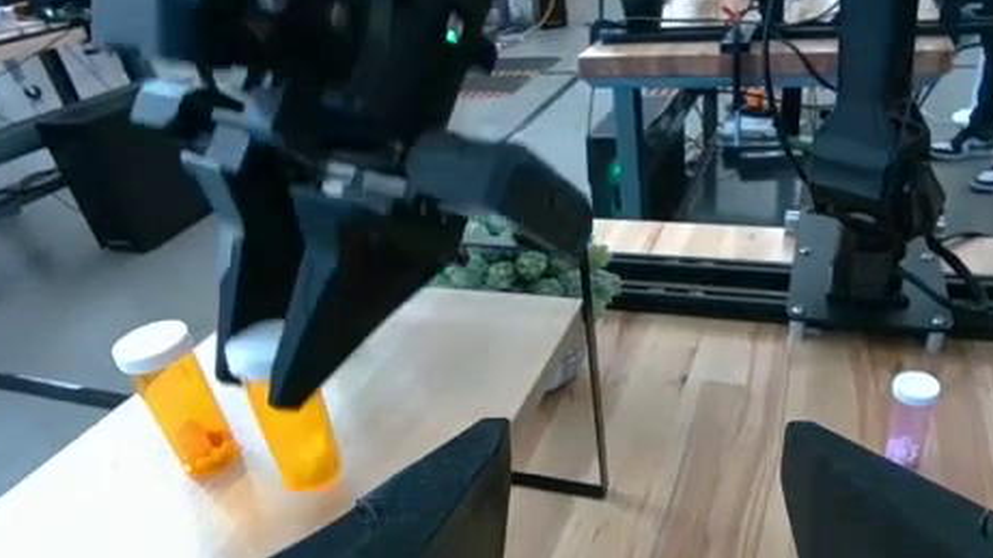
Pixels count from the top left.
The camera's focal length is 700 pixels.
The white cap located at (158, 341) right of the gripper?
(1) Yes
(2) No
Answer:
2
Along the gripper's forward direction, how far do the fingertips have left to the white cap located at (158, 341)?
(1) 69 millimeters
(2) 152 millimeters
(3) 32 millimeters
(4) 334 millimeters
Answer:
2
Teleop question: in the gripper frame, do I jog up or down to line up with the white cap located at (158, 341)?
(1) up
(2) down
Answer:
2
